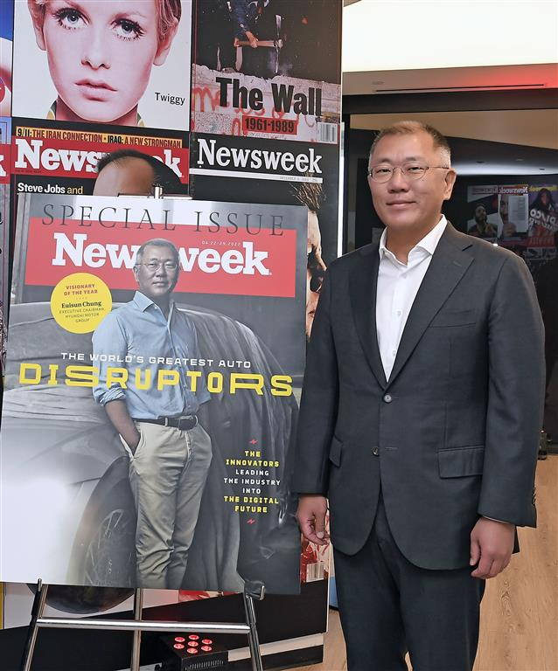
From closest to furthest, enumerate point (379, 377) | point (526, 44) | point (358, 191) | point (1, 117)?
point (379, 377)
point (1, 117)
point (526, 44)
point (358, 191)

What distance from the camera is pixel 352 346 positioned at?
6.23ft

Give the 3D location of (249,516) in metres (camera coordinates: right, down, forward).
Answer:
(-0.08, 0.48, 2.04)

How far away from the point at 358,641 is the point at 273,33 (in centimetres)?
189

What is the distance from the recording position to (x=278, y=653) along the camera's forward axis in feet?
9.40

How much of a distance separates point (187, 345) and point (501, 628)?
83.7 inches

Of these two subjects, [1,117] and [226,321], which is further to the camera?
[1,117]

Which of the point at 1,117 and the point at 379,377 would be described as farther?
the point at 1,117

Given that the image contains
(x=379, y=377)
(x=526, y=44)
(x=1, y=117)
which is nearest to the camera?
(x=379, y=377)

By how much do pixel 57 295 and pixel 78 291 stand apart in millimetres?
57

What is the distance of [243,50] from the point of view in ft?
8.40

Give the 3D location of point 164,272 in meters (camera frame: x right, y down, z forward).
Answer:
(-0.30, -0.17, 2.04)

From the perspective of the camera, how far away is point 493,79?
4918 mm

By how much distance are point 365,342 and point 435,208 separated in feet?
1.21

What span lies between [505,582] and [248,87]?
2.72m

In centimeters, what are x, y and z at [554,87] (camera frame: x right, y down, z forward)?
(179, -161, 504)

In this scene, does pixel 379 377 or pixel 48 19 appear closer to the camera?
pixel 379 377

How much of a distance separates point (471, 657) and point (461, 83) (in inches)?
157

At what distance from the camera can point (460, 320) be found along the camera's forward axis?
177 centimetres

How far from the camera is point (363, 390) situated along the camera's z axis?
1.86 meters

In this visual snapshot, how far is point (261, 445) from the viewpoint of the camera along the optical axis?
2.05 m

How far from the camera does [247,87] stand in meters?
2.58

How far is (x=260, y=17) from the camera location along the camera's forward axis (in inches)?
101
